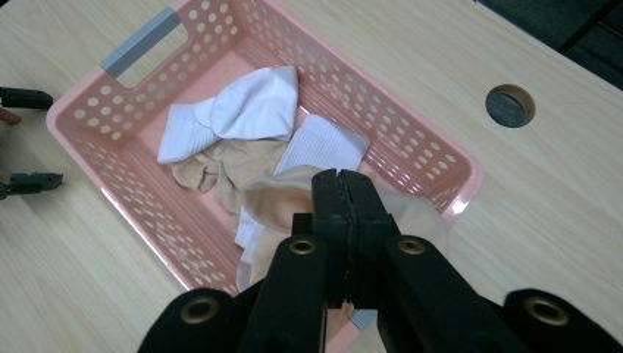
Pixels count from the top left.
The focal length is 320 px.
**Question:** Checking: how far is the grey handle at pixel (138, 41) from my camera right now? In cm, please. Roughly is fine.
**Answer:** 28 centimetres from the camera.

**Question:** Checking: how far is the beige sock at pixel (222, 172) from my camera right now? In cm, please. Roughly is fine.
**Answer:** 31 centimetres from the camera.

**Question:** Checking: how far is point (418, 191) from my camera right now? In cm, please. Roughly is fine.
**Answer:** 31 centimetres from the camera.

**Question:** Checking: how far is point (103, 165) from my camera right now? In cm, please. Roughly is fine.
**Answer:** 27 centimetres from the camera.

**Question:** Checking: how far is point (91, 306) from my camera right now? In cm, please. Roughly is fine.
**Answer:** 30 centimetres from the camera.

**Question:** Checking: how far is point (328, 177) from my camera right now? In cm, please. Roughly is fine.
**Answer:** 11 centimetres from the camera.

**Question:** Tell me the distance from the viewpoint to point (53, 116). In cm, please. Roughly is fine.
**Answer:** The camera is 26 centimetres from point (53, 116).

